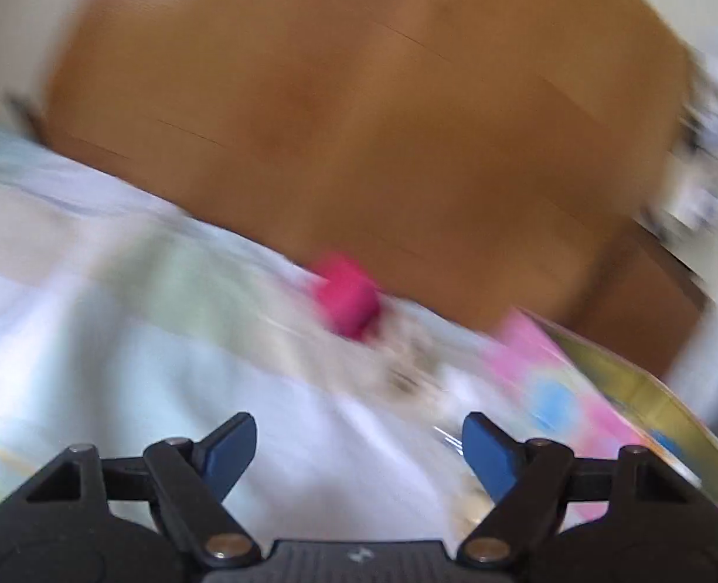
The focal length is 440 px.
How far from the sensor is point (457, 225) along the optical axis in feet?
1.603

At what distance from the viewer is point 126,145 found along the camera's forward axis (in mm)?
392

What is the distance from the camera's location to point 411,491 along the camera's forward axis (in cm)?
21.3

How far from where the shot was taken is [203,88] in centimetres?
38.3

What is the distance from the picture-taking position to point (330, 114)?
0.412 meters

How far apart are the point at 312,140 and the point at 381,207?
103 mm

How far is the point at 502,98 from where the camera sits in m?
0.425

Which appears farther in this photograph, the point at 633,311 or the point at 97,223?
the point at 633,311

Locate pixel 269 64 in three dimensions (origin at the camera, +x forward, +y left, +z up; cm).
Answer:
(38.3, 8.6, 22.4)

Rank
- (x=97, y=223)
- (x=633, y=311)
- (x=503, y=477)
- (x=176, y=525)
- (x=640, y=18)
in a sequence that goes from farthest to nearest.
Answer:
(x=633, y=311), (x=640, y=18), (x=97, y=223), (x=503, y=477), (x=176, y=525)

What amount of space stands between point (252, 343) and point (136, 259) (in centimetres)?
10.1

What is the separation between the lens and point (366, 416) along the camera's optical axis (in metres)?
0.258

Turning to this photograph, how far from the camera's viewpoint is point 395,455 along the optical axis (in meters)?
0.236

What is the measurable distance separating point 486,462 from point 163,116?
0.425 m

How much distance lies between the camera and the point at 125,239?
28.2 centimetres

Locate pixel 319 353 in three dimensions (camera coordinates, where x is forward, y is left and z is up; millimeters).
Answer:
(300, 27, -42)

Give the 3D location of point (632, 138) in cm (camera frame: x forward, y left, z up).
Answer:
(46.5, -35.3, 20.5)

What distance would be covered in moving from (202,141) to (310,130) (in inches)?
4.30

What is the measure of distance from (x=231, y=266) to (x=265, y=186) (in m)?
0.123

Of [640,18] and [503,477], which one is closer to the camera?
[503,477]

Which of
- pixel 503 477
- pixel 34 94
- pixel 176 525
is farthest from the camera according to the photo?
pixel 34 94

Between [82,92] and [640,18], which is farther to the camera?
[640,18]

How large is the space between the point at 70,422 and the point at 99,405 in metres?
0.021
